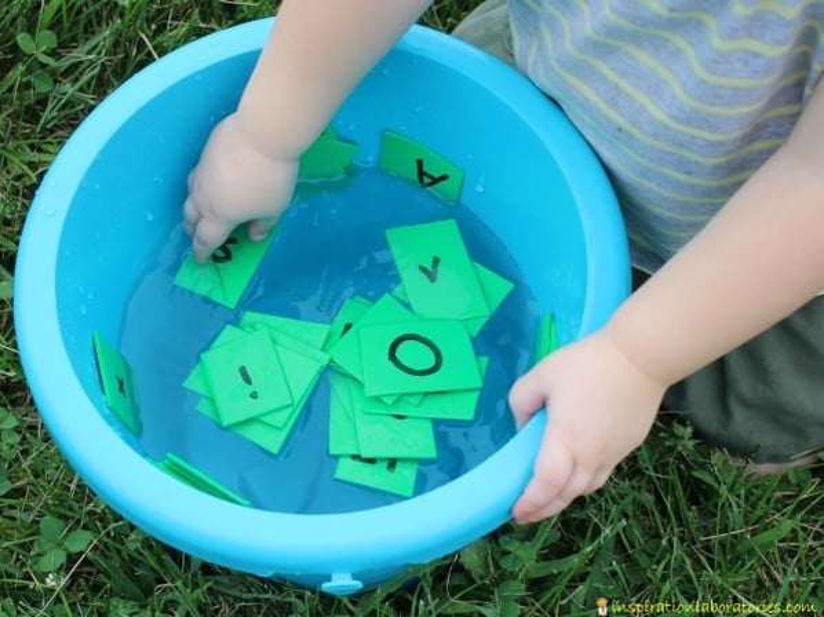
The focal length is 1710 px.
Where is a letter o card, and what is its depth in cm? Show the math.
Position in the image: (418, 357)
Edges: (361, 357), (476, 358)
Apparent size = √((476 - 361)² + (358 - 357)²) = 115 px
Actual size ≈ 6.4 cm
Distance = focal length · actual size / apparent size = 1710 · 6.4 / 115 = 95.2 cm
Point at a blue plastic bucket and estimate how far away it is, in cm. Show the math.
Position in the image: (121, 238)
Edges: (31, 379), (601, 172)
Apparent size = √((601 - 31)² + (379 - 172)²) = 606 px
Actual size ≈ 30.7 cm
Distance = focal length · actual size / apparent size = 1710 · 30.7 / 606 = 86.6 cm
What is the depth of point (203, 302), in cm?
97.7
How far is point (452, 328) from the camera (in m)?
0.972
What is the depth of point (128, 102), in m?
0.870
